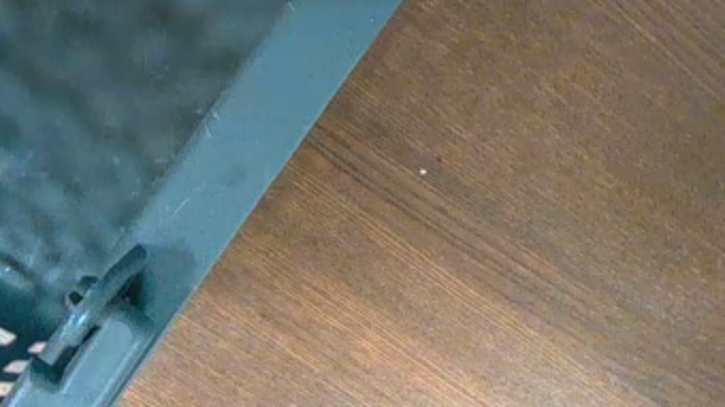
If I'm looking through this camera, how far away is the spot at (82, 212)?
38cm

Tell me how far into the scene the spot at (9, 354) sits, measured from the camera.
35cm

Does the spot at (598, 329) lie beyond 80cm of the camera?
No

Estimate the distance from the camera to the spot at (148, 3).
37cm

From the camera, how far is the spot at (419, 254)?
41cm

Estimate the distance from the camera to the spot at (401, 237).
41cm

What distance is the spot at (374, 350) from the camera at?
41cm

